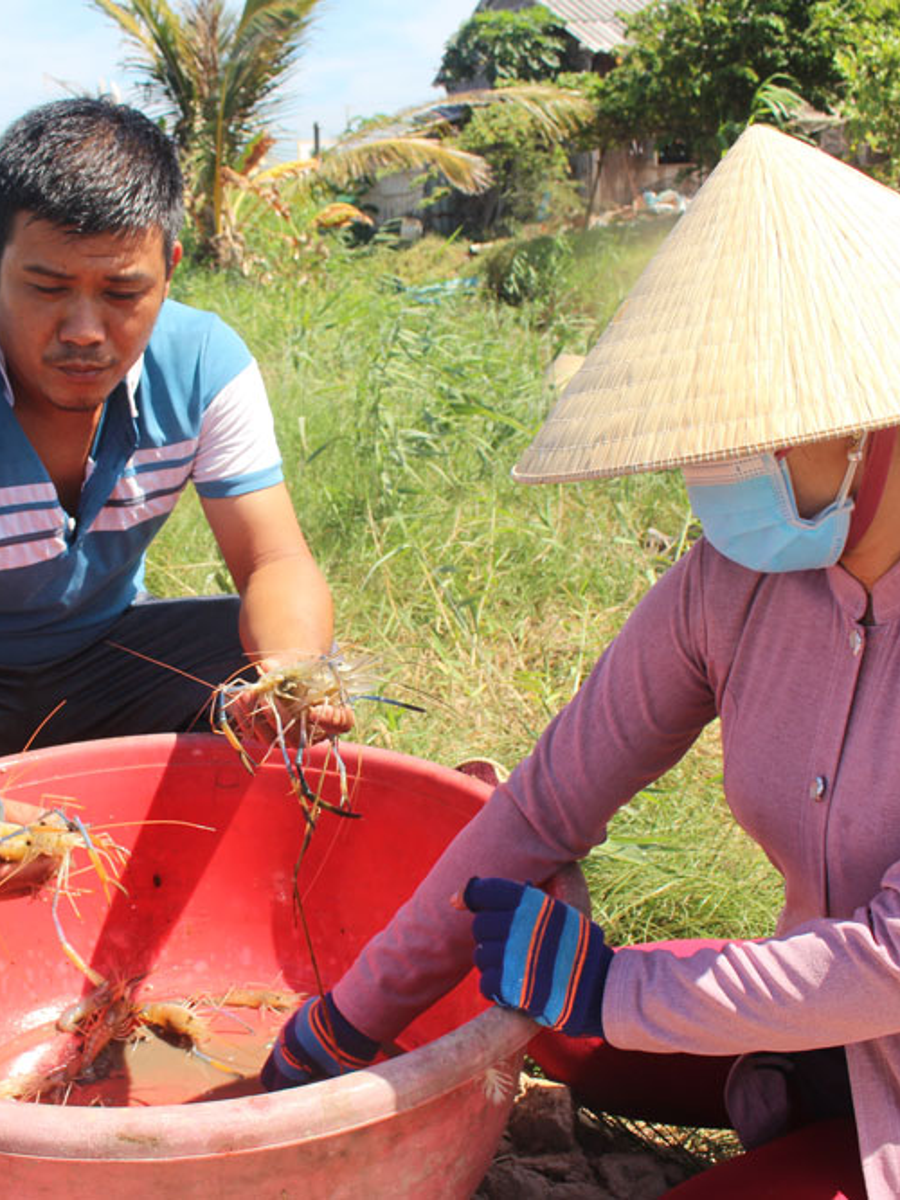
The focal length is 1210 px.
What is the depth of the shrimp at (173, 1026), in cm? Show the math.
Opposite edges: (142, 1005), (205, 1046)
True span ≈ 13.9 cm
Apparent span = sqrt((205 - 142)^2 + (1046 - 1005)^2) = 75 px
Depth = focal length * true span / apparent span = 1210 * 13.9 / 75 = 224.3 cm
